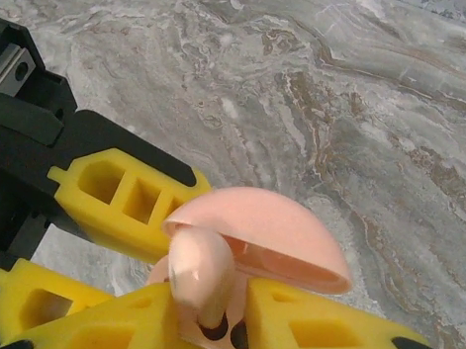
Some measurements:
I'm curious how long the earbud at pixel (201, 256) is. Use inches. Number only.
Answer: 0.9
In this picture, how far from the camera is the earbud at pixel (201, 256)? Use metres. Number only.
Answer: 0.080
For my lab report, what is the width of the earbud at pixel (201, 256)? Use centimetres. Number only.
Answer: 1.4
